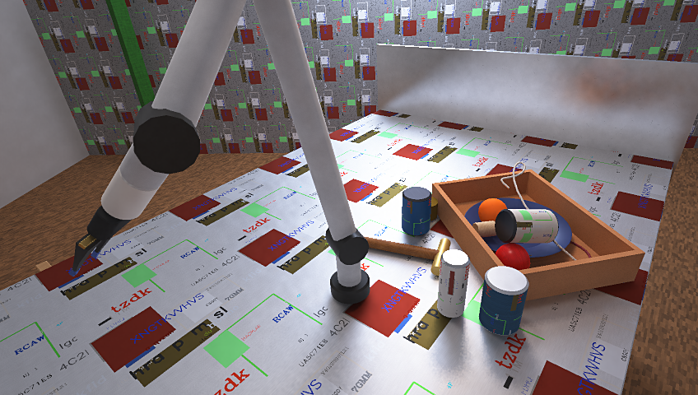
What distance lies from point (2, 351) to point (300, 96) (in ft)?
2.55

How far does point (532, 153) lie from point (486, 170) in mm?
232

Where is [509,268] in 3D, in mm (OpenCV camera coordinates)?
(296, 131, 715)

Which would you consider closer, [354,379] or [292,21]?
[292,21]

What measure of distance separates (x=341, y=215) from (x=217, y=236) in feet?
1.62

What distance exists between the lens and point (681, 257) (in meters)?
2.13

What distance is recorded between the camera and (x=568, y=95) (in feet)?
4.53

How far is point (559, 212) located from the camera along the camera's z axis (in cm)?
101.0

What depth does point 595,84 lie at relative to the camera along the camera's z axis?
4.315 feet

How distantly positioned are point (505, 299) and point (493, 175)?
514 millimetres

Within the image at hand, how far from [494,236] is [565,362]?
0.35m

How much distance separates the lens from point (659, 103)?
1.23 m

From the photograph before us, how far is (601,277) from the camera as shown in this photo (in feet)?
2.61

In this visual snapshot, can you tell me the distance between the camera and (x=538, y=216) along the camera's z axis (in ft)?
2.70

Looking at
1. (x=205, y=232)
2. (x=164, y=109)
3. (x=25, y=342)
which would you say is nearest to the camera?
(x=164, y=109)

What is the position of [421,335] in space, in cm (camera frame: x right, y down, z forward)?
(13.6, 26.1, 73.2)

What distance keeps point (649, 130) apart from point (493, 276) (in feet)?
3.27

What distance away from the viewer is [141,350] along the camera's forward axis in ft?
2.44

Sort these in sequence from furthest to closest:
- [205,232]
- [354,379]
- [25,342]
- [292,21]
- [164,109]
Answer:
[205,232] → [25,342] → [354,379] → [292,21] → [164,109]

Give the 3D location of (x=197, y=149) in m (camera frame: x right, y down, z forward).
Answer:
(-0.165, -0.053, 0.425)

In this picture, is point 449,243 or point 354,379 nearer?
point 354,379

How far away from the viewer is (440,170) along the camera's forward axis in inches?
51.87

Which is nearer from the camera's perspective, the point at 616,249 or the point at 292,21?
the point at 292,21
